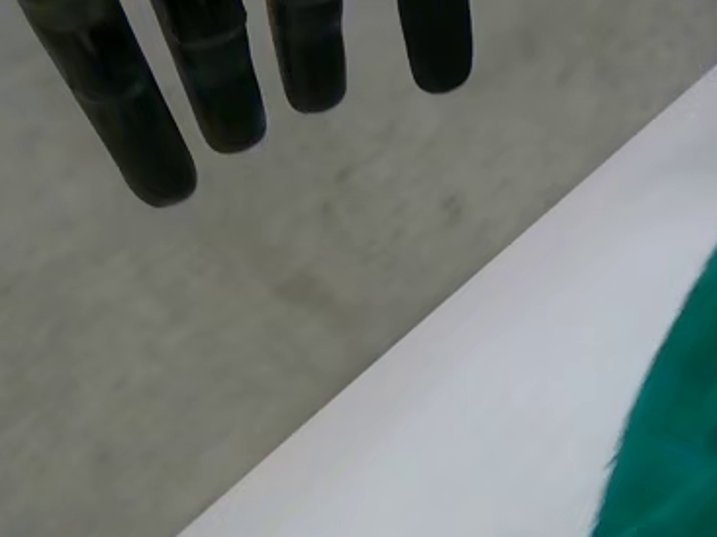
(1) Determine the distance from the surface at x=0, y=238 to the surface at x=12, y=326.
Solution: 7.5 centimeters
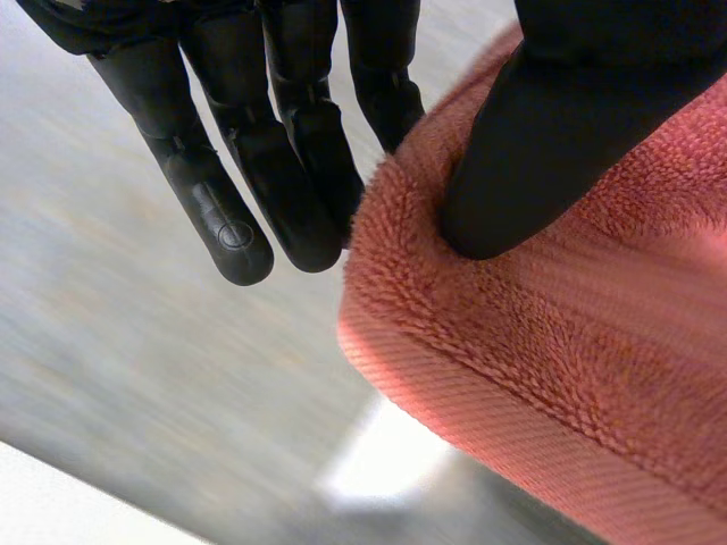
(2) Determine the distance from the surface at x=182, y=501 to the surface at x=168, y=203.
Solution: 38.8 centimeters
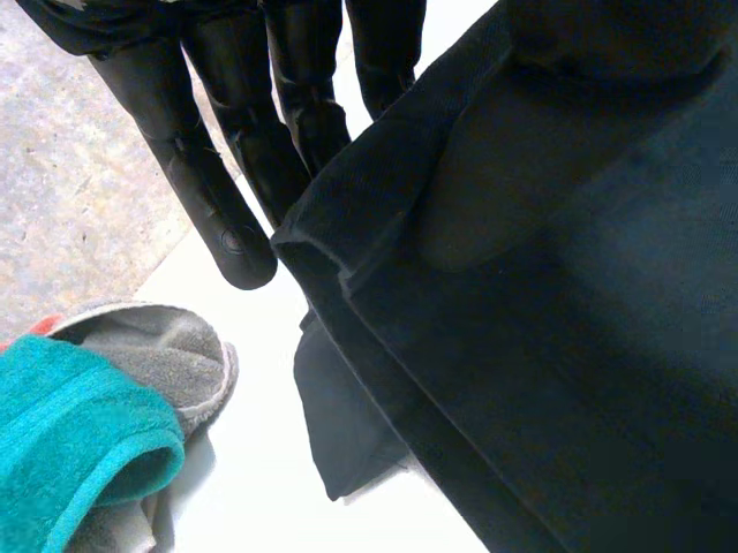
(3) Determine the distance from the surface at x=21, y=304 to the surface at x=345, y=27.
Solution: 63.0 centimeters
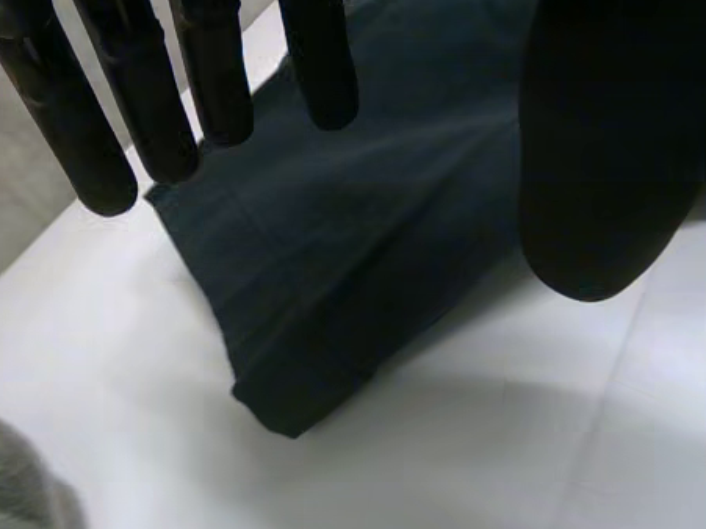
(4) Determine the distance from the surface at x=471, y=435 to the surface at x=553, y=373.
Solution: 2.7 centimeters
